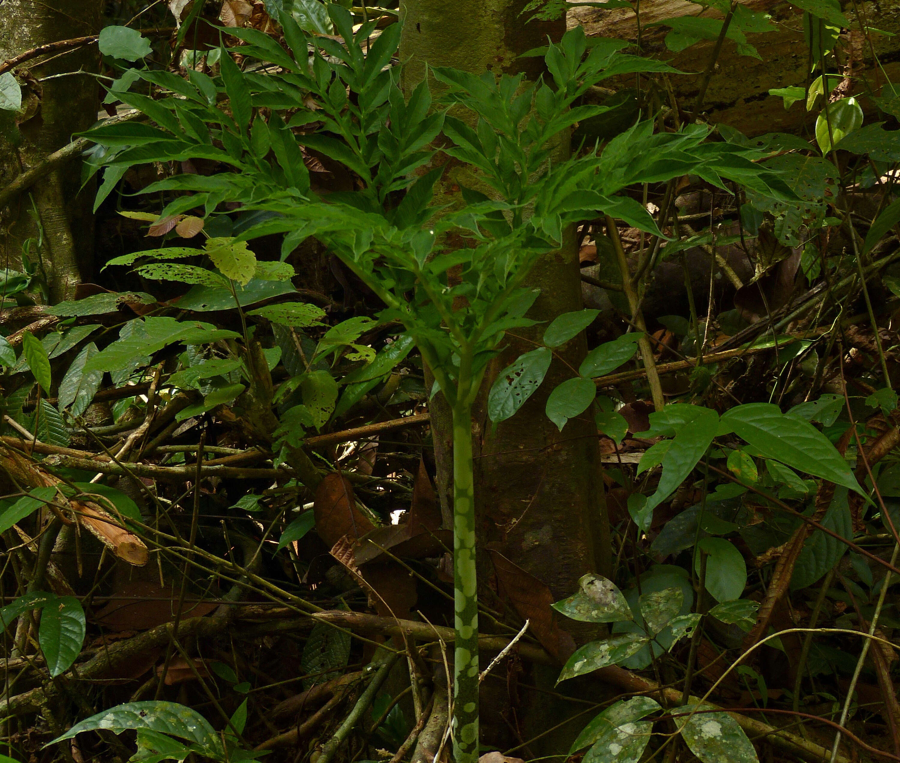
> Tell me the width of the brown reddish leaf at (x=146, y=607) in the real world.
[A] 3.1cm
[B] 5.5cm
B
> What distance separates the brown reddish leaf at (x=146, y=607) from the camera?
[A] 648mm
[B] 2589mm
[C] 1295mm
C
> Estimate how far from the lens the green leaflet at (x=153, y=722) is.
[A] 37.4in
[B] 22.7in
A
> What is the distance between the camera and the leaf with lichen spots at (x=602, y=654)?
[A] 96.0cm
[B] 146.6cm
A
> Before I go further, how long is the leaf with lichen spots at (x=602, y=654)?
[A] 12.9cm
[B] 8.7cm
B
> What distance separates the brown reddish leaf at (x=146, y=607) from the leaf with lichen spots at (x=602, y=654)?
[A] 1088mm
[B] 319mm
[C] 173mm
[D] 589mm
D
